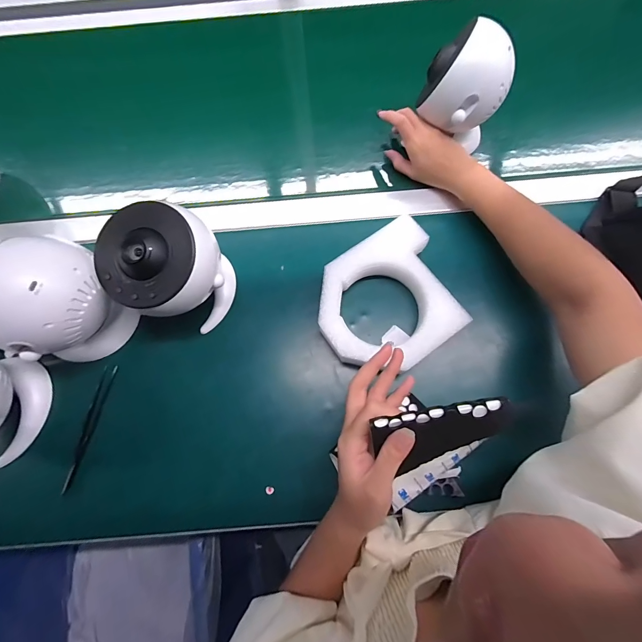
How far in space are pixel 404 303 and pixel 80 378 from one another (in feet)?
1.285

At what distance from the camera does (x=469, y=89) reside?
1.156 feet

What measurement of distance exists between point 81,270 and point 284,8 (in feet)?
2.048

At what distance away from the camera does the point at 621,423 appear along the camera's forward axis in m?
0.216

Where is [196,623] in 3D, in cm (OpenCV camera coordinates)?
(-17.0, 41.1, 47.0)

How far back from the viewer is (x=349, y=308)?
0.393 metres

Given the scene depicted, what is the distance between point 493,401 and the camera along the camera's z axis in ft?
0.758

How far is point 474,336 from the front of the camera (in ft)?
1.253

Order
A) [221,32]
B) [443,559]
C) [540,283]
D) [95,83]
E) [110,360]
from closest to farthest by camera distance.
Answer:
[443,559] < [540,283] < [110,360] < [221,32] < [95,83]

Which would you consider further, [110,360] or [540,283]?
[110,360]

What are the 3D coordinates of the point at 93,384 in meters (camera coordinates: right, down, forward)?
(-0.260, 0.071, 0.382)

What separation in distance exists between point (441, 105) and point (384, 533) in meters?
0.465

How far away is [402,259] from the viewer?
0.365 metres

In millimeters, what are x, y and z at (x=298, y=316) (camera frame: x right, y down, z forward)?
(-27, -8, 405)

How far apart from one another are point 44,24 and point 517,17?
5.845 feet

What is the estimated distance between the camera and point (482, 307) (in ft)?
1.276

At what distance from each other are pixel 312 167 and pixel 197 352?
78.3 cm

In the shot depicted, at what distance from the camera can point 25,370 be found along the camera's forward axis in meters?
0.374

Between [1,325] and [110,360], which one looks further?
[110,360]

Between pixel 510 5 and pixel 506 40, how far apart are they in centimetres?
148.3

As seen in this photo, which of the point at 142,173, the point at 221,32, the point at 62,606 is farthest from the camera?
the point at 142,173

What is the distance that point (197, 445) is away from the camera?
1.217 ft

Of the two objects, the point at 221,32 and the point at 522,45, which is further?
the point at 522,45
